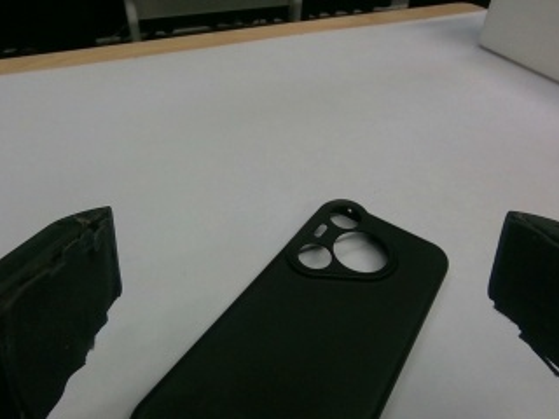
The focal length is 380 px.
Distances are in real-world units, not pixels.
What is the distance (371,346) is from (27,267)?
0.141m

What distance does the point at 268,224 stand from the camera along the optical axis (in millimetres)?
227

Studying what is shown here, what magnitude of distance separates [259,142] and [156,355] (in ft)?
0.574

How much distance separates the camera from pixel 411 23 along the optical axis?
20.42 inches

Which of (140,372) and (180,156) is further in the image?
(180,156)

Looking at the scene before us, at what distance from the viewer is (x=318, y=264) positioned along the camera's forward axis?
0.202 m

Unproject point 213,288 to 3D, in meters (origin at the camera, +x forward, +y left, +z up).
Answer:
(0.192, 0.033, -0.040)

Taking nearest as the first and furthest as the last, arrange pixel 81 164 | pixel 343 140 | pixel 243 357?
pixel 243 357, pixel 81 164, pixel 343 140

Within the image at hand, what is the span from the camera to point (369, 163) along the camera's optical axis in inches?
10.96

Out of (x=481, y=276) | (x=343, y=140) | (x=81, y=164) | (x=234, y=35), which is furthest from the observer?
(x=234, y=35)

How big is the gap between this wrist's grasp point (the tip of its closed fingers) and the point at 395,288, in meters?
0.095

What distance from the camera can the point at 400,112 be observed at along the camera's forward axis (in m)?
0.336

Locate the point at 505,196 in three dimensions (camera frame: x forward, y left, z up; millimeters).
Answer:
(260, -153, 9)

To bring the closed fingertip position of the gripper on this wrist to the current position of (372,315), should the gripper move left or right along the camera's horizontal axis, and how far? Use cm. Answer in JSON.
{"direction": "right", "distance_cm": 3.7}

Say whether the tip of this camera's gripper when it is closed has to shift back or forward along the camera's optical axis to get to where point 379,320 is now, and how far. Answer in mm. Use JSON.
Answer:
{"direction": "forward", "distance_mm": 61}

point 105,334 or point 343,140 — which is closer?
point 105,334

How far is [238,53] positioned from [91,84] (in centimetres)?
15.7

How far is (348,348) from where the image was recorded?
0.537 ft

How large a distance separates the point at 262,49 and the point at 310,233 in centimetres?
29.1

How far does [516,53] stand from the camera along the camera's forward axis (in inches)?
16.63

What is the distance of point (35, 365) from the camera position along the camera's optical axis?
6.1 centimetres

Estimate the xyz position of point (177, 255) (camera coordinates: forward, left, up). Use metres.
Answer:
(0.205, 0.056, -0.025)

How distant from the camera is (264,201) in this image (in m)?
0.241

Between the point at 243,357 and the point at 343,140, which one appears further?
the point at 343,140

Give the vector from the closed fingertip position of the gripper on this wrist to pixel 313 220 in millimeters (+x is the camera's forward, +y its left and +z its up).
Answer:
(105, -13, 1)

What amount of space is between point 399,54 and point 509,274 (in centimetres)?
40.5

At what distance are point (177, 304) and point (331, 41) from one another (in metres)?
0.384
